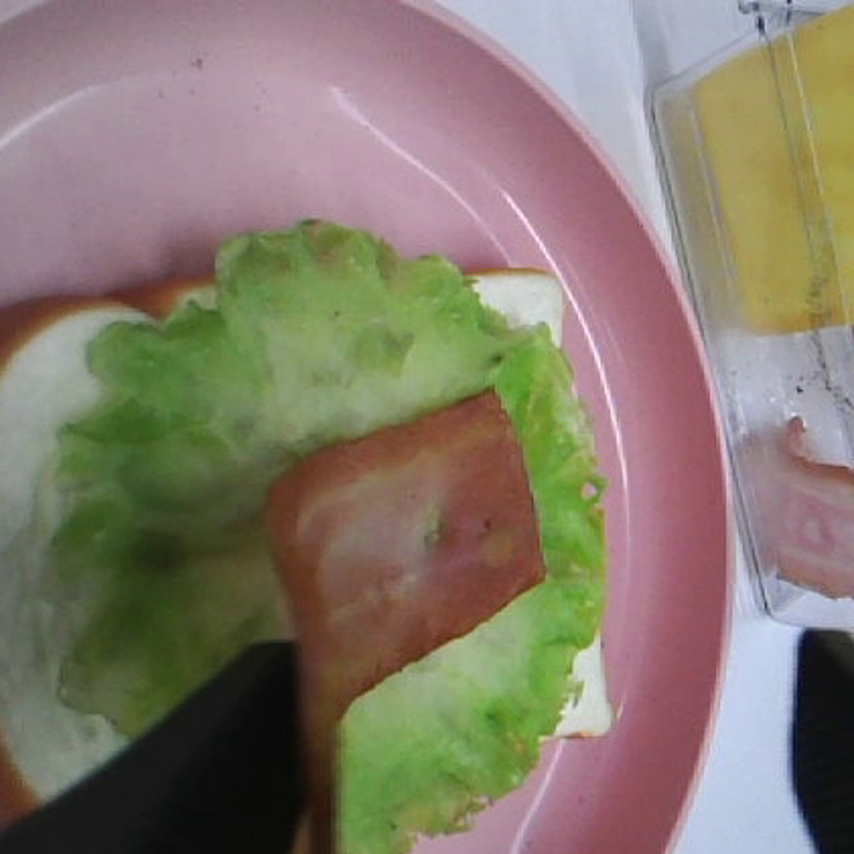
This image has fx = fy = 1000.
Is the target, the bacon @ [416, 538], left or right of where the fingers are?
Left
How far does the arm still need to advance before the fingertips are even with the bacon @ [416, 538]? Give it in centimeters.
Approximately 6.0 cm
